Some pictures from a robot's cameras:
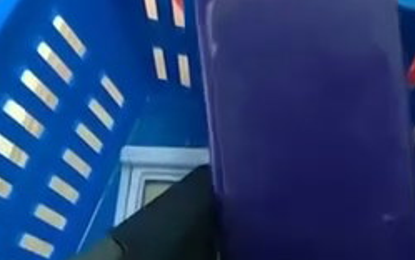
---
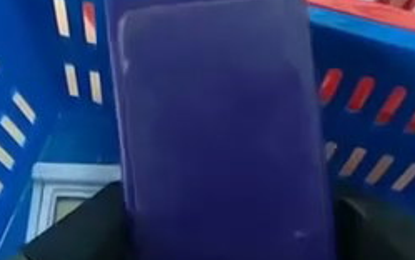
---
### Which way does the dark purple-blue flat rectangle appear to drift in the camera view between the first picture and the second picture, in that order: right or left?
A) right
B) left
B)

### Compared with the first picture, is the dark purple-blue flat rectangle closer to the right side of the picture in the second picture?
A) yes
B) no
B)

